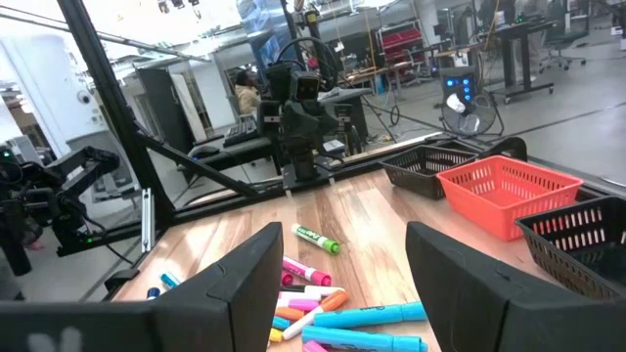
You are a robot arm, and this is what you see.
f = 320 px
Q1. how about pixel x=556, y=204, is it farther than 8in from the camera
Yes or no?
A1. yes

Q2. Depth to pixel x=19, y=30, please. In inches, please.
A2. 122.0

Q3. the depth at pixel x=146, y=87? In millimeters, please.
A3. 3679

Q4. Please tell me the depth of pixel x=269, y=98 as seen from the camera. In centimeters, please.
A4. 64.4

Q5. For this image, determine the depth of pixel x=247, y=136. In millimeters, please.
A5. 1267

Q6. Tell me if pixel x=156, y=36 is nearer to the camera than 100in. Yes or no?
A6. no

